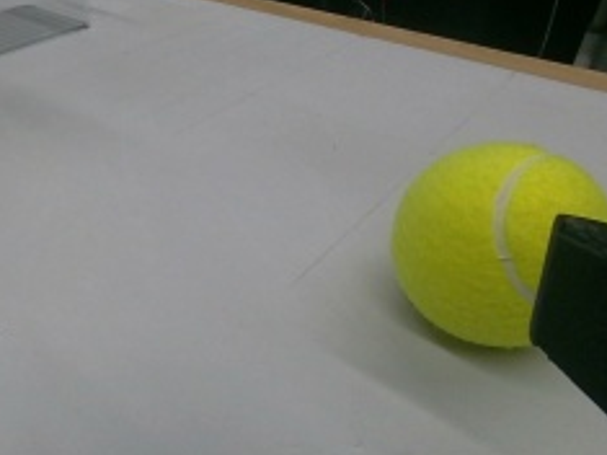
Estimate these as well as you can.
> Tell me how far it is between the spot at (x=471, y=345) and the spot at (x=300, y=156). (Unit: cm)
About 13.5 centimeters.
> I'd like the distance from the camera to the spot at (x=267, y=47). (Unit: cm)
About 42.7 centimeters.
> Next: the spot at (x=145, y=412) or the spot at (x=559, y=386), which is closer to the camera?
The spot at (x=145, y=412).
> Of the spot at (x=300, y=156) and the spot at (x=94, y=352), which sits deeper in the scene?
The spot at (x=300, y=156).
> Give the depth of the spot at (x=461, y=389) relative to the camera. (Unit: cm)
About 18.8 centimeters.
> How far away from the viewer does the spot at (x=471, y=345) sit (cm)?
About 20.3 centimeters.
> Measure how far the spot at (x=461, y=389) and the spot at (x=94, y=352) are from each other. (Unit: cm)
About 11.9 centimeters.
